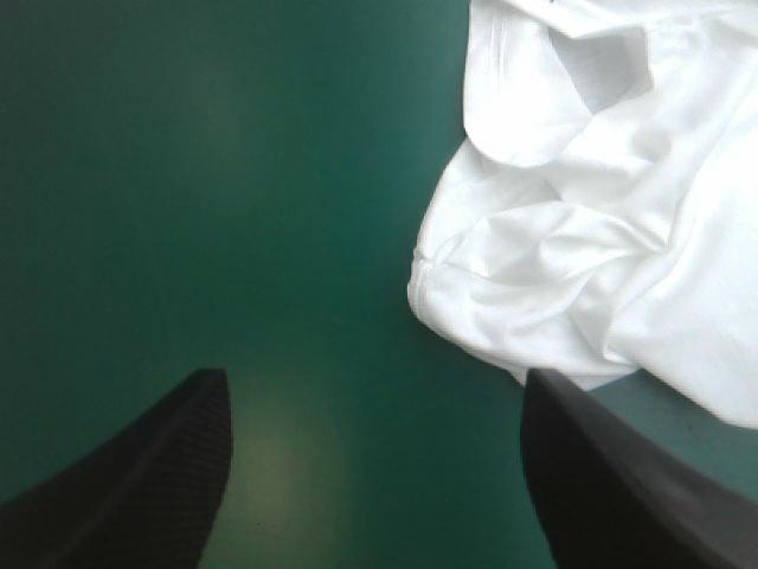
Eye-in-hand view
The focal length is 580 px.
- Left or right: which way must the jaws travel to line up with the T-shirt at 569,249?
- Right.
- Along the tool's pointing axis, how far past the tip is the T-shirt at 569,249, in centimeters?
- 18.1cm.
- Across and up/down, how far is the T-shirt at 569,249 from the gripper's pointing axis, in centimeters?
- Right by 10.0cm / down by 3.2cm.
